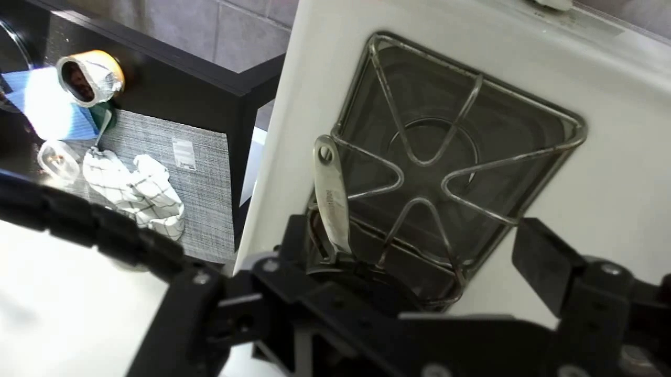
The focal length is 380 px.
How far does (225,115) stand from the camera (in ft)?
2.240

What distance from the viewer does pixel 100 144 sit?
800 millimetres

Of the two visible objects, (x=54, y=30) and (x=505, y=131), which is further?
(x=54, y=30)

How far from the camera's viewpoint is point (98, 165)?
0.782 meters

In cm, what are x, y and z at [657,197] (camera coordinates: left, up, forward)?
(-30.0, -0.7, 36.2)

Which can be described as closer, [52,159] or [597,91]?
[597,91]

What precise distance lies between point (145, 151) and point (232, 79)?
9.77 inches

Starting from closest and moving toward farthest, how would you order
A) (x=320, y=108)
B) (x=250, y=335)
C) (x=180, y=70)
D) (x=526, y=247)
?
(x=250, y=335) < (x=526, y=247) < (x=320, y=108) < (x=180, y=70)

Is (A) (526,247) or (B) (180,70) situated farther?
(B) (180,70)

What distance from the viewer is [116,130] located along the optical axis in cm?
77.2

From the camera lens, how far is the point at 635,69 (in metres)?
0.322

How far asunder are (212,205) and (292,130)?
42.3 cm

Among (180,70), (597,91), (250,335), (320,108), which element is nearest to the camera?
(250,335)

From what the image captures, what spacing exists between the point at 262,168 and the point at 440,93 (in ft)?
0.757

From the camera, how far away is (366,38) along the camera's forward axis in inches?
14.43

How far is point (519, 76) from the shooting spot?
34.7cm

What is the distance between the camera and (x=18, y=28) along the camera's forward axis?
725 millimetres

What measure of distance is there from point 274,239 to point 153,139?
38.8 cm

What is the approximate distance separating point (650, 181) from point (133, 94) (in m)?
0.785

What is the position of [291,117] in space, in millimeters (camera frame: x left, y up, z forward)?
(52, 82, 432)

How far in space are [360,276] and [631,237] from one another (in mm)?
275

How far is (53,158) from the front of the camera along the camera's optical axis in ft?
2.633

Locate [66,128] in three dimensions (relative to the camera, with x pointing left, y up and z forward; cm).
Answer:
(52.6, 12.0, 74.7)
